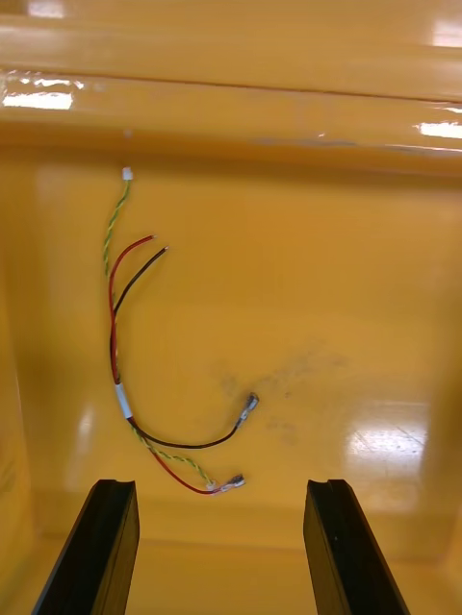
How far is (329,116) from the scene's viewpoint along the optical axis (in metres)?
0.125

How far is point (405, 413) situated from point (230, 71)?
215mm

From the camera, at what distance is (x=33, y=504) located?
0.872 ft

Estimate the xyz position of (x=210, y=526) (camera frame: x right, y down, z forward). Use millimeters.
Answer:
(-9, 157, 270)

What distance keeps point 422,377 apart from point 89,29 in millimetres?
236

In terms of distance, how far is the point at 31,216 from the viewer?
0.662 ft

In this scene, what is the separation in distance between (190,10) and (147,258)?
117 millimetres

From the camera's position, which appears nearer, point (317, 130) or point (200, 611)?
point (317, 130)

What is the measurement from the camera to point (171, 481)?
258mm

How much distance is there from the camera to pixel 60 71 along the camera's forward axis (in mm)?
123

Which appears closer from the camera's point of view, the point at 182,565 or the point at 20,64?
the point at 20,64

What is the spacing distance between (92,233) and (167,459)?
0.501 ft

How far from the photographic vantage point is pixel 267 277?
21.0 cm

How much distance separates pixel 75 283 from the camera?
214 mm

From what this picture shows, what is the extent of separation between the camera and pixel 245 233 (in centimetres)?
20.2

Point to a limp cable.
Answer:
[124, 401]

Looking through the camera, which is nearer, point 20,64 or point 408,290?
point 20,64

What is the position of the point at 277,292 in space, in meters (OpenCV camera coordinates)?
(0.031, -0.008, 0.212)
